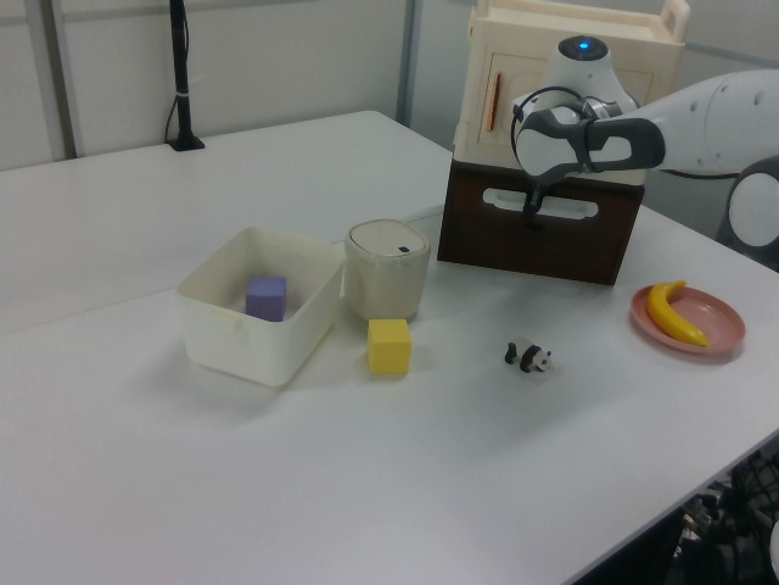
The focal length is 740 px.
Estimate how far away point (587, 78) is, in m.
1.02
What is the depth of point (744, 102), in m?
0.75
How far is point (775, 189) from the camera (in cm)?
66.0
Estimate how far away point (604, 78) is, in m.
1.02
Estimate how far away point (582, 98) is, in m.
1.05
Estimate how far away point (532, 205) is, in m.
1.23
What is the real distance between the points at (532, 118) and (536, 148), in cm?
4.4
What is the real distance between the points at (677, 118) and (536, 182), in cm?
39.9
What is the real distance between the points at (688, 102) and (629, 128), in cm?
6.8
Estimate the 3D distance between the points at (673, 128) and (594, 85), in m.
0.22
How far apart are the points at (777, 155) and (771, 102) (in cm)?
5.2
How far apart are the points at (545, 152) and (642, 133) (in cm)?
16.0
